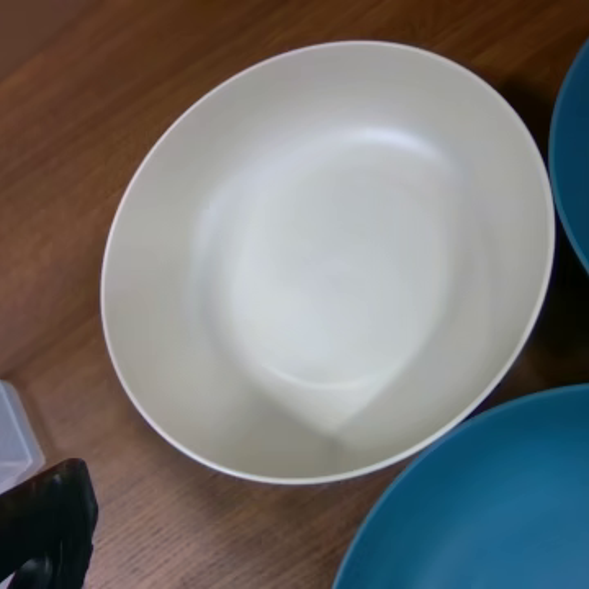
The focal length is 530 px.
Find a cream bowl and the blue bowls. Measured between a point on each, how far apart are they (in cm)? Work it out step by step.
Cream bowl: at (332, 260), depth ≈ 27.3 cm
Blue bowls: at (562, 490), depth ≈ 20.6 cm
Difference across the image ≈ 13.1 cm
Depth difference = 27.3 - 20.6 = 6.7 cm
Total distance = √(difference across the image² + depth difference²) = √(13.1² + 6.7²) = 14.7 cm
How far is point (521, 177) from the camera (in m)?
0.221
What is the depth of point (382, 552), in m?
0.186
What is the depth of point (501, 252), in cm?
23.3
